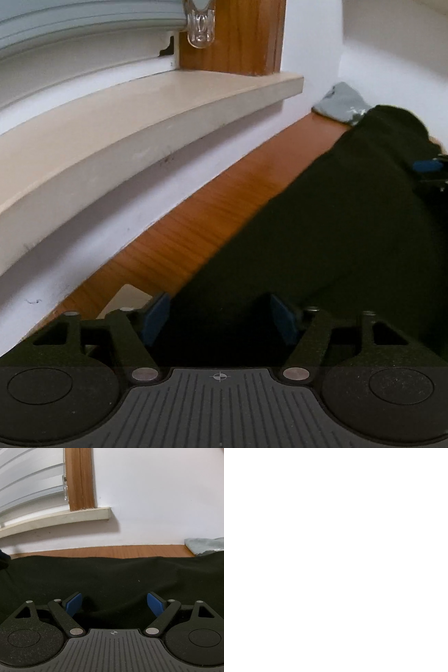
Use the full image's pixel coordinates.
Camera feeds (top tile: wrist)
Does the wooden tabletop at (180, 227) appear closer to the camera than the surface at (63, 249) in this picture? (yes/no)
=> no
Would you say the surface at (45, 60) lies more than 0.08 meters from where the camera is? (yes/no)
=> yes
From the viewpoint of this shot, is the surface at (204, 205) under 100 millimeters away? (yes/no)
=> no
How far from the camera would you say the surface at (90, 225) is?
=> around 16.6 centimeters
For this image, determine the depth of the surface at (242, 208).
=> around 25.3 centimeters
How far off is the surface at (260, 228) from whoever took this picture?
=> around 19.7 centimeters
